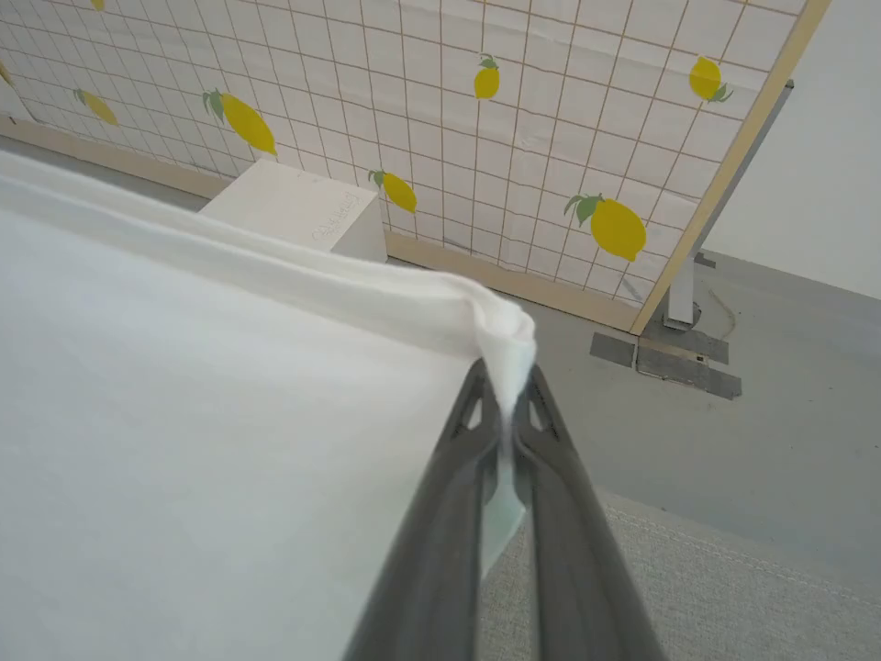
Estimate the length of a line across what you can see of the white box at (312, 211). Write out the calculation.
Physical size ≈ 25.2 cm
Endpoints: (228, 186), (382, 232)
Size in pixels = sqrt((382 - 228)^2 + (232 - 186)^2) = 161 px
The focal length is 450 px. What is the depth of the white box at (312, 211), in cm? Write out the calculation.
Distance from the camera = focal length * physical size / size in pixels = 450 * 25.2 / 161 = 70.4 cm
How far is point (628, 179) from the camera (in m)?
0.570
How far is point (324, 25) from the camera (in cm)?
54.7
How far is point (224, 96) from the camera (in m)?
0.685
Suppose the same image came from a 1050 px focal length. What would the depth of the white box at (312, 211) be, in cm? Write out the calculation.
Distance from the camera = focal length * physical size / size in pixels = 1050 * 25.2 / 161 = 164.3 cm
